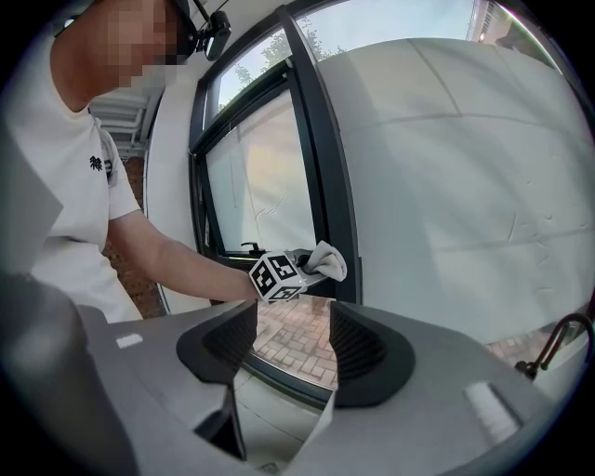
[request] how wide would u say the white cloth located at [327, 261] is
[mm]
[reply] 66mm
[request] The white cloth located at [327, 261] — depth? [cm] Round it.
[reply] 32cm
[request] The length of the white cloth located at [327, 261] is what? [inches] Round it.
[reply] 4in
